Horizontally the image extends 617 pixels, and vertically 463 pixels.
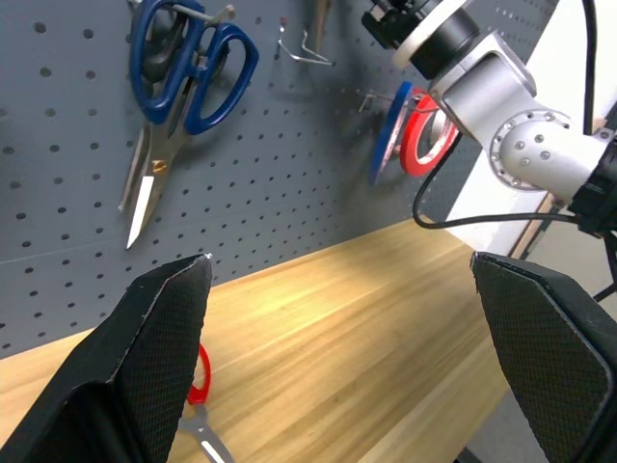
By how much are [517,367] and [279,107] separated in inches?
12.22

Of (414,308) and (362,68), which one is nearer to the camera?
(362,68)

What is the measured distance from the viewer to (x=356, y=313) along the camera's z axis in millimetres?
474

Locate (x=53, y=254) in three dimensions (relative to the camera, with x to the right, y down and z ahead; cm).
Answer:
(-19.1, 1.6, 28.7)

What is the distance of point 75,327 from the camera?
342 mm

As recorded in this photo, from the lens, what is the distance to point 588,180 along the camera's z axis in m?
0.25

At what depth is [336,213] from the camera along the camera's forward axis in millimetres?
517

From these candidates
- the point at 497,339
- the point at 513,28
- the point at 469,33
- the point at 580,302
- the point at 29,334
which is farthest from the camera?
the point at 513,28

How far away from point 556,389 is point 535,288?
1.9cm

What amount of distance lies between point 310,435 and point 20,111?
0.33 meters

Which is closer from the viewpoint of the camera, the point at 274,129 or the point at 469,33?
the point at 469,33

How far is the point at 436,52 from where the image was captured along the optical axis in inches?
10.73

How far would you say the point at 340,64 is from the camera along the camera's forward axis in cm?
36.4

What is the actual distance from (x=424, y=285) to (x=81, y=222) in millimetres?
448

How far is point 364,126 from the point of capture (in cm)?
44.5

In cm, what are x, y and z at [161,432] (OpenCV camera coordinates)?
(-2.6, 3.7, 7.0)

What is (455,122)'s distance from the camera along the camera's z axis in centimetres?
29.8

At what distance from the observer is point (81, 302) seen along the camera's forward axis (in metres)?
0.33

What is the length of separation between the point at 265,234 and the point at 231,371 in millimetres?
156

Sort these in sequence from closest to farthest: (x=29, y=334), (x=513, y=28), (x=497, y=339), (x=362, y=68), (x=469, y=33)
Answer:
(x=497, y=339) < (x=469, y=33) < (x=29, y=334) < (x=362, y=68) < (x=513, y=28)

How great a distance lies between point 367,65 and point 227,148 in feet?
0.57

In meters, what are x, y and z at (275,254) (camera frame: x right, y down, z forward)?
(-0.037, 0.026, 0.479)

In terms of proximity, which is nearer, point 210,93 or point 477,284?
point 477,284
